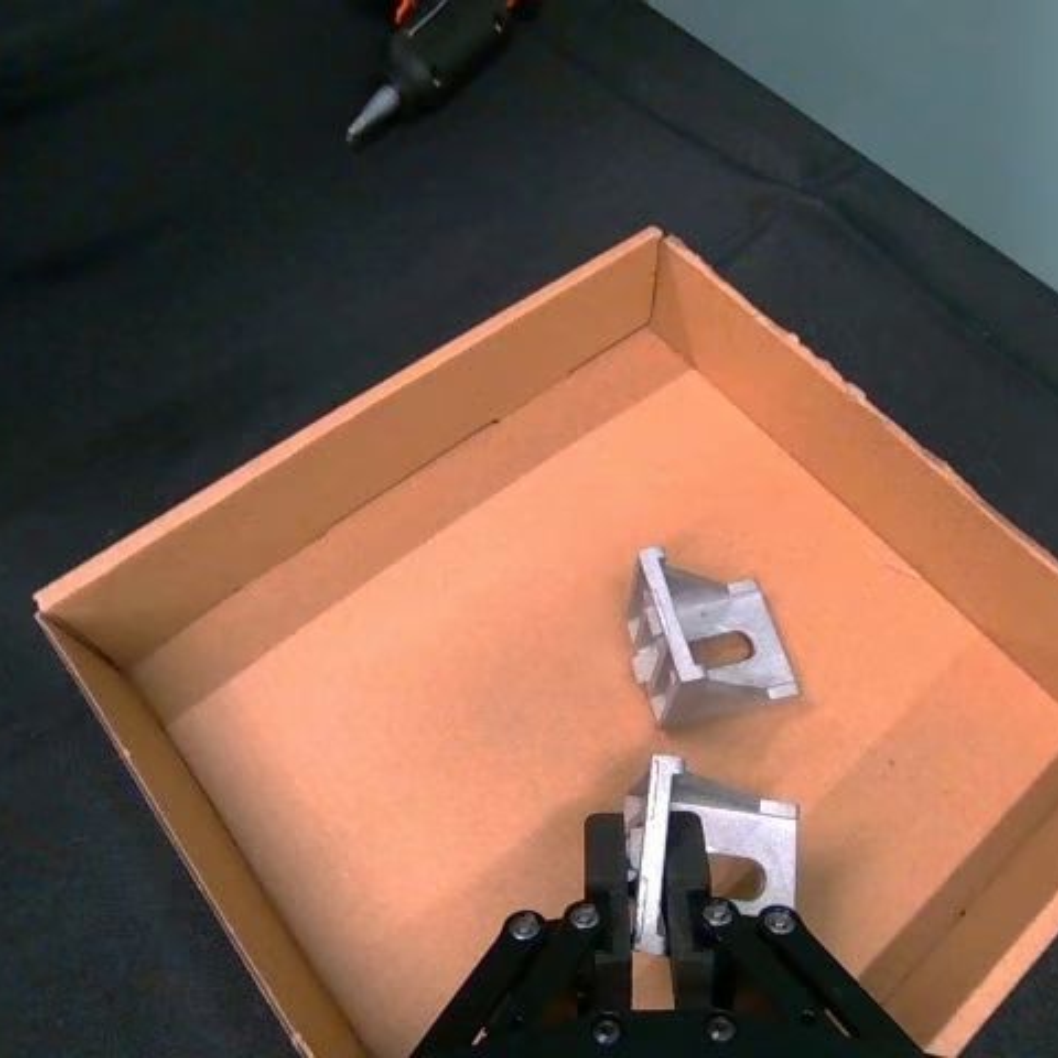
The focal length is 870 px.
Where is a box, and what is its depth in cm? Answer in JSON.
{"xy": [349, 662], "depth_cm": 23.7}
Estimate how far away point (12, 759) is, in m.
0.221
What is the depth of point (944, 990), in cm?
18.1
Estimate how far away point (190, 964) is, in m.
0.201
